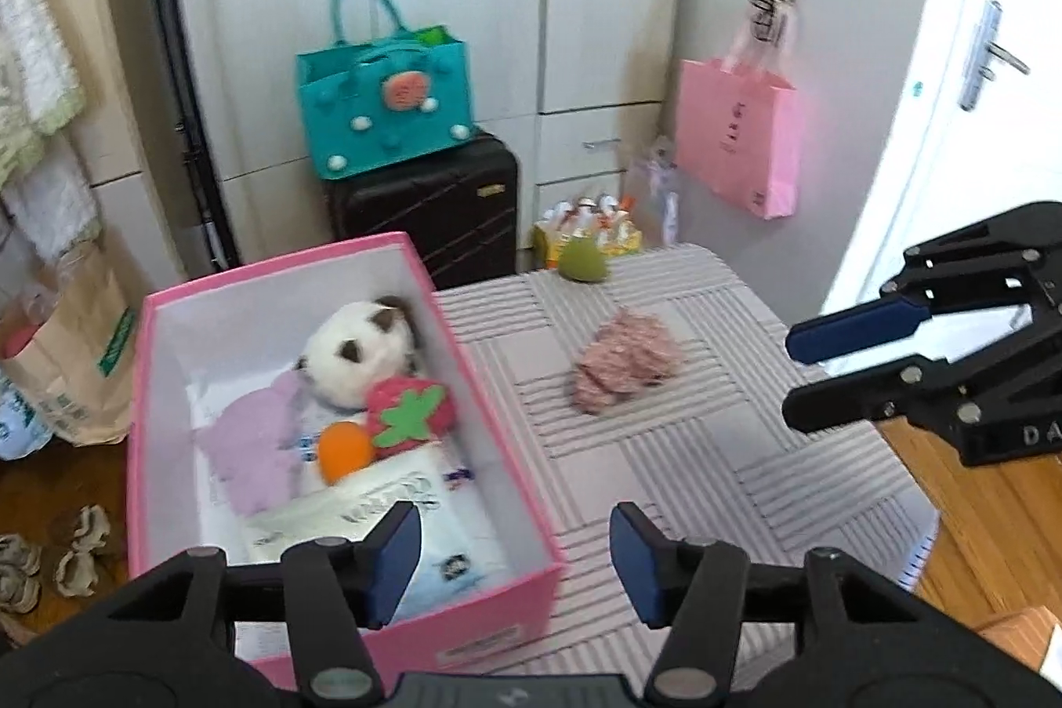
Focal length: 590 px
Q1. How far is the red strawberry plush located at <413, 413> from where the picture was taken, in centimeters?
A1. It's about 38.0 cm away.

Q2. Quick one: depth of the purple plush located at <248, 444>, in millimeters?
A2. Roughly 370 mm.

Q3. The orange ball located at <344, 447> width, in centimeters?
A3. 4.0 cm or so.

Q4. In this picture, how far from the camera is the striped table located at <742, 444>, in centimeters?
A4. Somewhere near 43.4 cm.

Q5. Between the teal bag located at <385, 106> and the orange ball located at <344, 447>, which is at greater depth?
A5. The teal bag.

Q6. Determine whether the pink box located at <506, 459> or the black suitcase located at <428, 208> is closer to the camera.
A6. I'd say the pink box.

